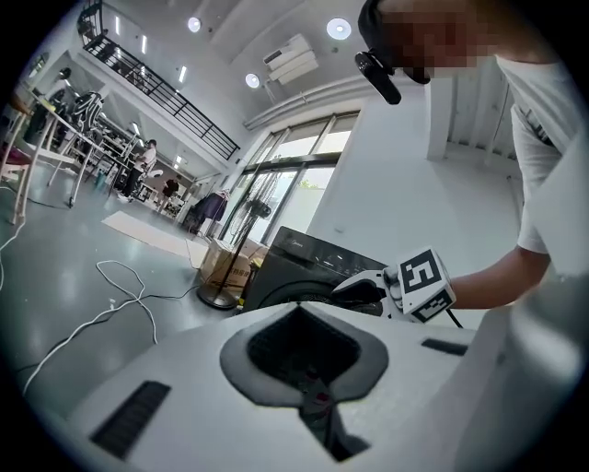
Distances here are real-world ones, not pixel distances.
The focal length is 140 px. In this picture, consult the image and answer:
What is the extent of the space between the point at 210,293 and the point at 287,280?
113.5cm

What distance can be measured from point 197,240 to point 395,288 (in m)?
3.844

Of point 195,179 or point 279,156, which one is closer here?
point 279,156

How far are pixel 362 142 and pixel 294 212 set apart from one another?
5.080ft

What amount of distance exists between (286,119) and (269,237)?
13.017 ft

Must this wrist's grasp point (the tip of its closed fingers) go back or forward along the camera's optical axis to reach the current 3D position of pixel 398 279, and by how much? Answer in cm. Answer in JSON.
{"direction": "forward", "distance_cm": 6.8}

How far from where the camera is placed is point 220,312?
41.44 inches

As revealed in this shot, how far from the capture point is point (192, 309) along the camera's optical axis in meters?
0.882

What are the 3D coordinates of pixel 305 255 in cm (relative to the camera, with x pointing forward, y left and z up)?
(53.5, -3.6, -8.1)

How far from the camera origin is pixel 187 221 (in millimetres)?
3822

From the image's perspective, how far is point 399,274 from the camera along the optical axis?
175 mm

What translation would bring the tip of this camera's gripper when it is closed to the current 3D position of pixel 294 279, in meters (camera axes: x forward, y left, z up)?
(0.407, 0.014, -0.118)

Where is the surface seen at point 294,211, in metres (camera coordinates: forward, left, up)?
(2.369, 0.012, 0.401)

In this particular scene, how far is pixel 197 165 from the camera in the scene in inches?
195.67

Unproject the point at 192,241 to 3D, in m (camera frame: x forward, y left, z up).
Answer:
(2.698, 2.294, -0.159)

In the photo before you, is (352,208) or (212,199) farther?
(212,199)

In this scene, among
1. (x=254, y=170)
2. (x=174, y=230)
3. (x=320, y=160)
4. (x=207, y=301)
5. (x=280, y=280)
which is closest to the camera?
(x=280, y=280)

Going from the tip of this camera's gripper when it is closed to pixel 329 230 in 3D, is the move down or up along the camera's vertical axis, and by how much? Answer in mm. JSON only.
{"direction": "up", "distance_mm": 97}

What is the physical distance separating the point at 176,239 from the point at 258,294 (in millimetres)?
2741

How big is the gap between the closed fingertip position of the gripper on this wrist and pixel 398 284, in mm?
166

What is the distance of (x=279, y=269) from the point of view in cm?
54.2

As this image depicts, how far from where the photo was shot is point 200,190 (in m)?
4.347

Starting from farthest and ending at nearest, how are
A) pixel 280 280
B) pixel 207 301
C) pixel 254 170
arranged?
pixel 254 170 → pixel 207 301 → pixel 280 280

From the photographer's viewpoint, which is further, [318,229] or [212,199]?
[212,199]

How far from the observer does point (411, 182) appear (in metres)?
1.193

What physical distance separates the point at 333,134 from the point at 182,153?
5.770m

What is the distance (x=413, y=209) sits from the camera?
110.7 centimetres
